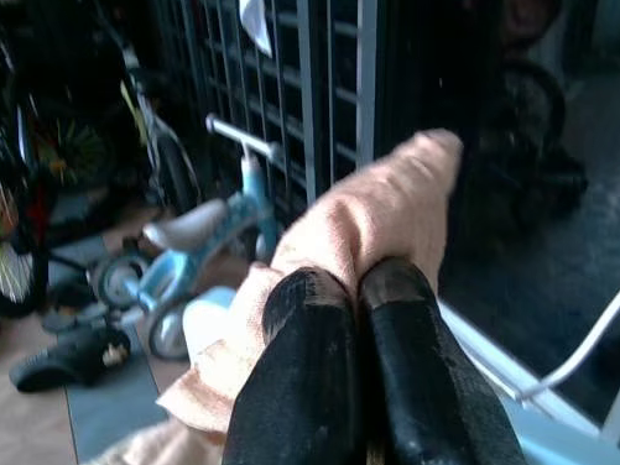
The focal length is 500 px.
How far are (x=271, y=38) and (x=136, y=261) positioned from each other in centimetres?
61.9

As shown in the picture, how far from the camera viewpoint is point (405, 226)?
0.344 ft

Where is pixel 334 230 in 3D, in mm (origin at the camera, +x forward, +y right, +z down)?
(97, 5, 0)

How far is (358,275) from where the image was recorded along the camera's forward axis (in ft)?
0.293

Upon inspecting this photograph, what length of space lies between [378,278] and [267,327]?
20 millimetres

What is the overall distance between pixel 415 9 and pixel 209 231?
62.9 cm

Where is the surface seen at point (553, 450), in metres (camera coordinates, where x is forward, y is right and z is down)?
(0.237, 0.119, 0.107)

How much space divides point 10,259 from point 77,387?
0.383 metres

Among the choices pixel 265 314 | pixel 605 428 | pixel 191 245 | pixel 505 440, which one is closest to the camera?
pixel 505 440

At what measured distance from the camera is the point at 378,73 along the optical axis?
92.2cm

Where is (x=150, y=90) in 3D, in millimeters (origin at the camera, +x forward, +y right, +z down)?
(1344, -425, -377)

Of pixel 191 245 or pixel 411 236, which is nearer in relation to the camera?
pixel 411 236

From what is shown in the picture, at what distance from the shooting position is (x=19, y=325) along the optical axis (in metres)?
1.216

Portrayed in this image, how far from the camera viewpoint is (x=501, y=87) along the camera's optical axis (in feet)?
2.822

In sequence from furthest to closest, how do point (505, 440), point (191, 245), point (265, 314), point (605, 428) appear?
point (191, 245) → point (605, 428) → point (265, 314) → point (505, 440)

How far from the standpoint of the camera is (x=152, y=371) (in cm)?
107.4

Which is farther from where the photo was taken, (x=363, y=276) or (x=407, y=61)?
(x=407, y=61)

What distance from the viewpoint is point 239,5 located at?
4.149 ft

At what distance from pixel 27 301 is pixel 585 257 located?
1.225 meters

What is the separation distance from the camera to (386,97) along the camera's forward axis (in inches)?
37.34

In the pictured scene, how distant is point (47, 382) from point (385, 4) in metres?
1.006

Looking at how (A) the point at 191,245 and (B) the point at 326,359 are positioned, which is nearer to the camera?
(B) the point at 326,359

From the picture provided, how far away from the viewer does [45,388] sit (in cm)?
104.9
